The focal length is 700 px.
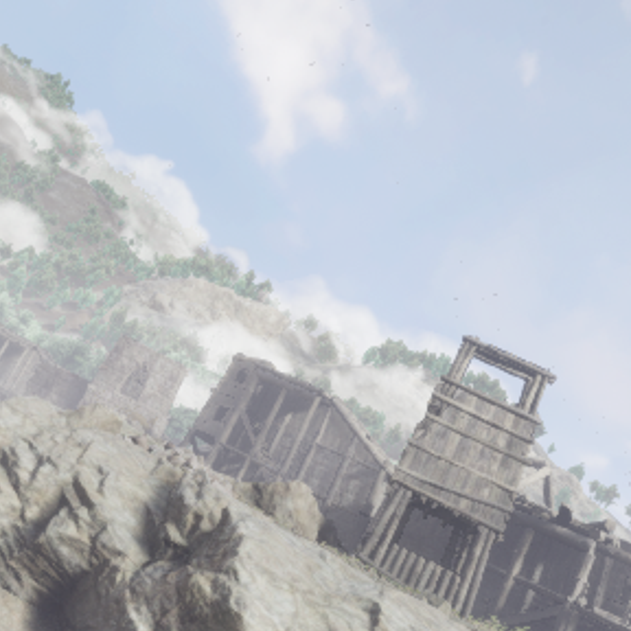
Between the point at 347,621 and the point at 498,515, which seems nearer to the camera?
the point at 347,621

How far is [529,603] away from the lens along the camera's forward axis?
27471 mm

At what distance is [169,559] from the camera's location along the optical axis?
47.6ft

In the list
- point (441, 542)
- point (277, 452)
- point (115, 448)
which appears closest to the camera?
point (115, 448)

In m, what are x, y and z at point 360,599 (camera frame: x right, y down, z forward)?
(0.93, 5.91, 14.35)

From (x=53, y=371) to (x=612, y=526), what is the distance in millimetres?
44447

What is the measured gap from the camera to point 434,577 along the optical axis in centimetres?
2079

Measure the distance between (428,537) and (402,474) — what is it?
10278 mm

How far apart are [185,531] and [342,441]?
95.6ft

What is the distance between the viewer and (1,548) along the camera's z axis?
592 inches

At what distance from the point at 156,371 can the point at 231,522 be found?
43.2 meters

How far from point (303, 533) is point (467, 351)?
26.9 ft

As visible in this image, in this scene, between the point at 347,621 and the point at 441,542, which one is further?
the point at 441,542

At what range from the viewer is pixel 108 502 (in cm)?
1527

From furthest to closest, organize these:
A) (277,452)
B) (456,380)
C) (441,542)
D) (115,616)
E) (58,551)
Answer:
(277,452) → (441,542) → (456,380) → (58,551) → (115,616)

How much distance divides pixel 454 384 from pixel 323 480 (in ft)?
69.5

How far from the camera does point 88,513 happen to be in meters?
15.0

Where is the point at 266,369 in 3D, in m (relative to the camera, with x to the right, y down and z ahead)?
(-3.13, 3.64, 44.60)

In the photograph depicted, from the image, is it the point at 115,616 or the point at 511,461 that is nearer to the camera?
the point at 115,616

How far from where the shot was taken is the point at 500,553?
29170 millimetres

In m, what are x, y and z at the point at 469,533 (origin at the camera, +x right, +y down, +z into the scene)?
(5.07, 7.26, 22.94)

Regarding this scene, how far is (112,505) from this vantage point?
15317mm

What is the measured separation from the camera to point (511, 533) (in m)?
29.4
